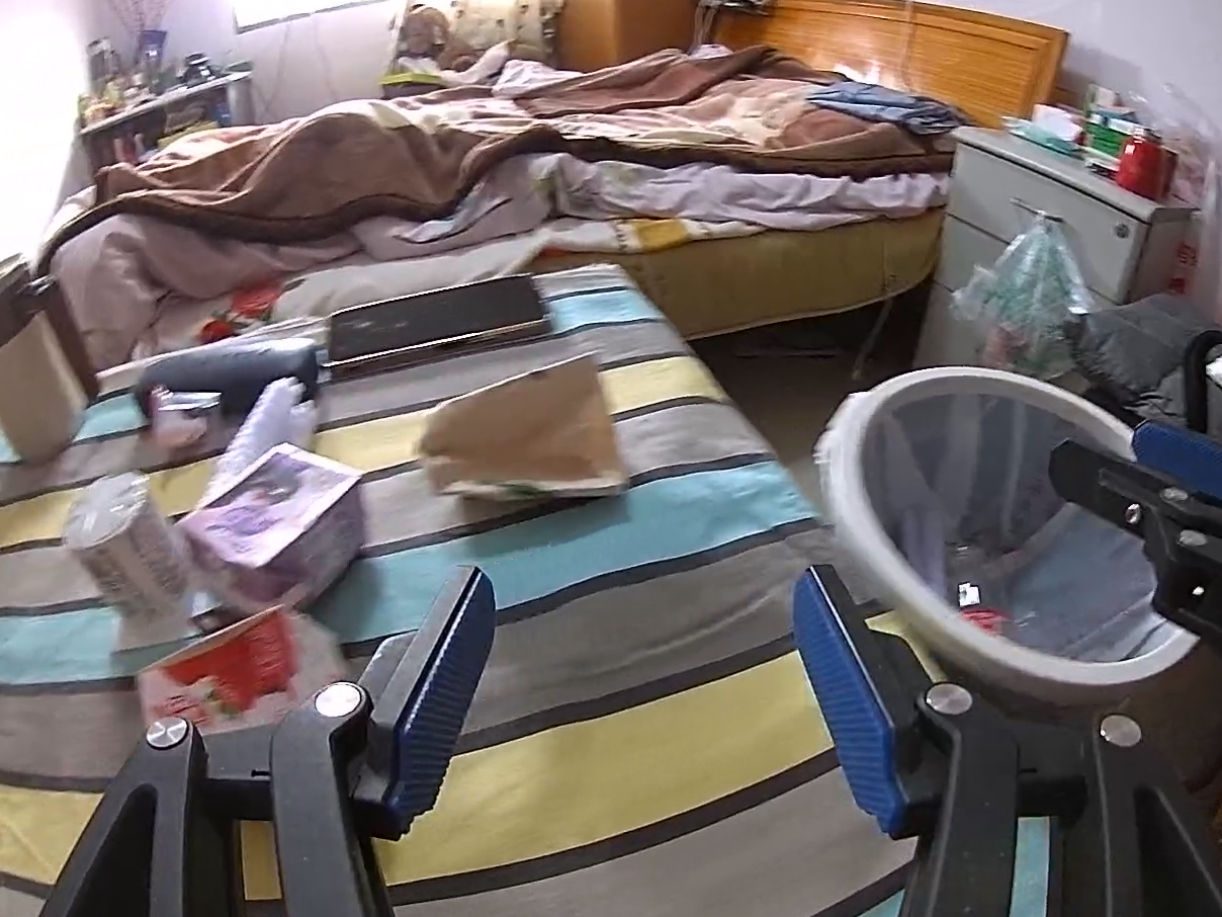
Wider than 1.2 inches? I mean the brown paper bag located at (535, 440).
yes
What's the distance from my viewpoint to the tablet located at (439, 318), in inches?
That's 16.1 inches.
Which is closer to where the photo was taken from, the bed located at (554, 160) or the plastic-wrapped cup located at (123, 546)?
The closer one is the plastic-wrapped cup.
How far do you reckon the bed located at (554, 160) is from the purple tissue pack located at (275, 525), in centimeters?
approx 74.9 centimeters
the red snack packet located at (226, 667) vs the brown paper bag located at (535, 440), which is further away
The brown paper bag, I'd say.
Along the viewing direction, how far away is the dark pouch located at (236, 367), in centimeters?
32.6 centimeters, roughly.
